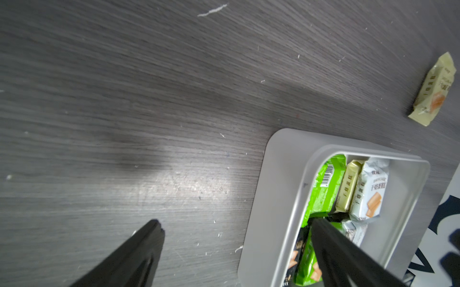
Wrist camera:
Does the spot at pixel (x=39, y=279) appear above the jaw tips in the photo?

No

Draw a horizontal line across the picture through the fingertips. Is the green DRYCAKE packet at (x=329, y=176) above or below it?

Above

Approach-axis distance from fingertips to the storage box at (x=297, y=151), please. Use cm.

About 4.8 centimetres

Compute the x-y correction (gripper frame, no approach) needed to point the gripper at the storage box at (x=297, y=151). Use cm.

5.2 centimetres right; 2.3 centimetres up

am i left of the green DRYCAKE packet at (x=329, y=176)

Yes

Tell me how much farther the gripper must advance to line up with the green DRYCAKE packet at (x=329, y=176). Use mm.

About 78 millimetres

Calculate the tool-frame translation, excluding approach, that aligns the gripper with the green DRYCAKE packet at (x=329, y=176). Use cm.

10.8 centimetres right; 2.6 centimetres down

